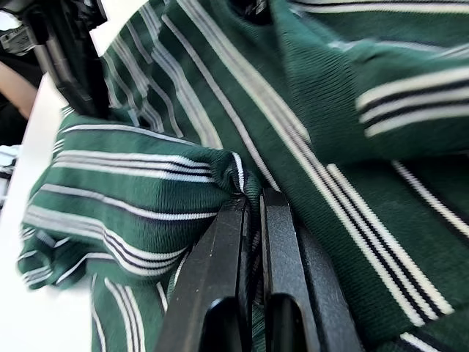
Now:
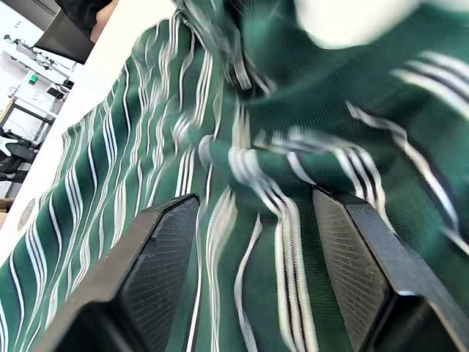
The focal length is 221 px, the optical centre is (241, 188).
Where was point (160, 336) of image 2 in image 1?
on the gripper
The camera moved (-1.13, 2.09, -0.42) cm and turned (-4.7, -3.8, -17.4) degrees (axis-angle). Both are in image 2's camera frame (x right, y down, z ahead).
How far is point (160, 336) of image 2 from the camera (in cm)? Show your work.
Same point in image 1: it moves with the camera, so can't triangulate
Depth ≈ 6.4 cm
